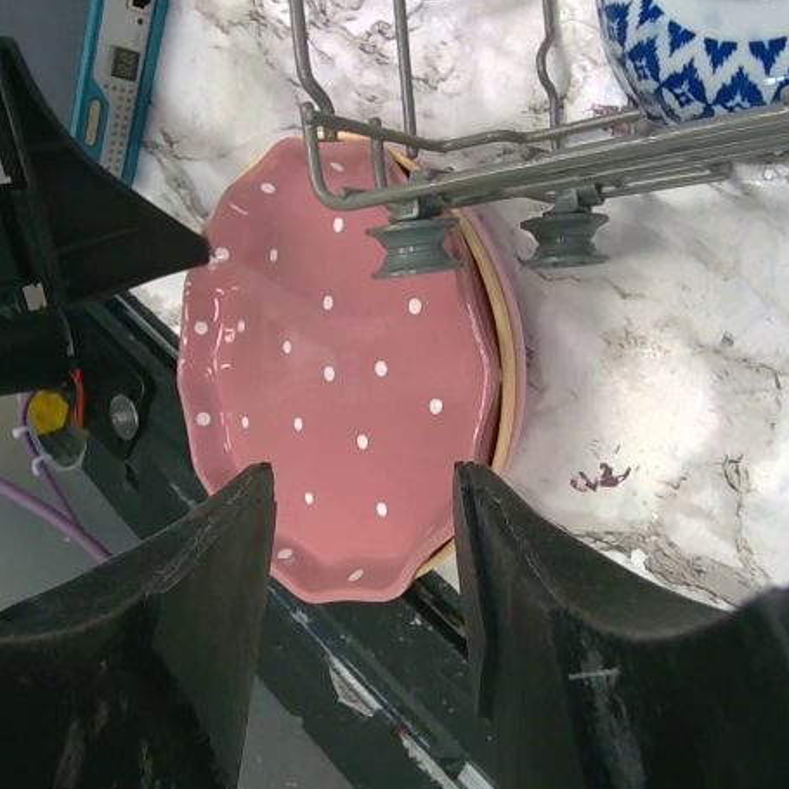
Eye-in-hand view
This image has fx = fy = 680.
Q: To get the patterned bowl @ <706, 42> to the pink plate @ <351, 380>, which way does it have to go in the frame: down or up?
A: down
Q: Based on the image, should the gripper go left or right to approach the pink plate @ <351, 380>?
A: left
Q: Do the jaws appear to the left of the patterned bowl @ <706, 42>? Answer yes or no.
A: yes
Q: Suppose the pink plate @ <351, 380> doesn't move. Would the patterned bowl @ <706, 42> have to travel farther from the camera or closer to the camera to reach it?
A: farther
